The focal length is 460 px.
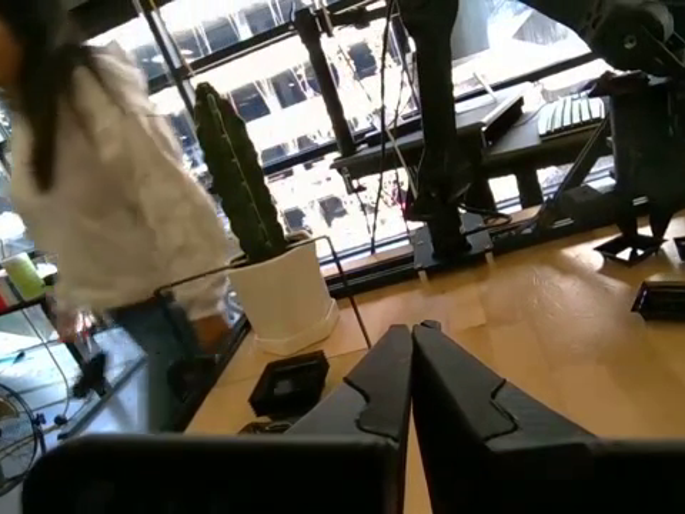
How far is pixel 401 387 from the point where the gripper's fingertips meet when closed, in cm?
3.9

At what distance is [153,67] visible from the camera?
10.652 ft

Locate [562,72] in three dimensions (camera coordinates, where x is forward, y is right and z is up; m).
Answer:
(2.731, 1.343, 1.125)

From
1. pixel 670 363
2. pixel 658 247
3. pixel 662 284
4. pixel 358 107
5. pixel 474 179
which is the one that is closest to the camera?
pixel 670 363

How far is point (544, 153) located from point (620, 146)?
19.47 inches

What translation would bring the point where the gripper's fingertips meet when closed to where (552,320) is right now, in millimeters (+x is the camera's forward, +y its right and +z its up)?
(393, 219, -51)

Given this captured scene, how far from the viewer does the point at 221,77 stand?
322.4cm

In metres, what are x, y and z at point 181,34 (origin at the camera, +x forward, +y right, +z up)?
(3.161, -1.072, 1.489)

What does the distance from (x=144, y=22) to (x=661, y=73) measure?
135.70 inches

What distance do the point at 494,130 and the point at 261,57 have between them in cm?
239.9

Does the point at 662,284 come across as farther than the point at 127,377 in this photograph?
No

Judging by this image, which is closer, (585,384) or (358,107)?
(585,384)

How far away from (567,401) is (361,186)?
0.999 m

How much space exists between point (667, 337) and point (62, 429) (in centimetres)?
290.8

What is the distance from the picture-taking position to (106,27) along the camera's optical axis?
318.6 cm

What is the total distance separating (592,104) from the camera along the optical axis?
1.029 meters

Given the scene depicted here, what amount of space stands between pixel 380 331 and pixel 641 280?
0.321m

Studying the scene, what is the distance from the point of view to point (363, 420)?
60 millimetres

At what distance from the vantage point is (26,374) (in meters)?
3.307

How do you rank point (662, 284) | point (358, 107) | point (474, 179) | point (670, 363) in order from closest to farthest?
point (670, 363) → point (662, 284) → point (474, 179) → point (358, 107)

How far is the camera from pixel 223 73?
10.546 ft

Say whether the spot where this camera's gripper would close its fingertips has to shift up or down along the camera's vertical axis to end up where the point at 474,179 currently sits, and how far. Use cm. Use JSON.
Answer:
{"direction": "up", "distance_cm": 20.2}

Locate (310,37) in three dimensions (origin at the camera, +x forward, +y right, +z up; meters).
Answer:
(1.212, -0.082, 0.571)

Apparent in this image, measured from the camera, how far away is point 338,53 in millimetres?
1250

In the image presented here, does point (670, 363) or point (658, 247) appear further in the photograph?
point (658, 247)

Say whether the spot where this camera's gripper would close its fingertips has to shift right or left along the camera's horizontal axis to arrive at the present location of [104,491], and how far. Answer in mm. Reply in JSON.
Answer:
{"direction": "left", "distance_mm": 35}

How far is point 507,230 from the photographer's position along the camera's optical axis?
2.374 ft
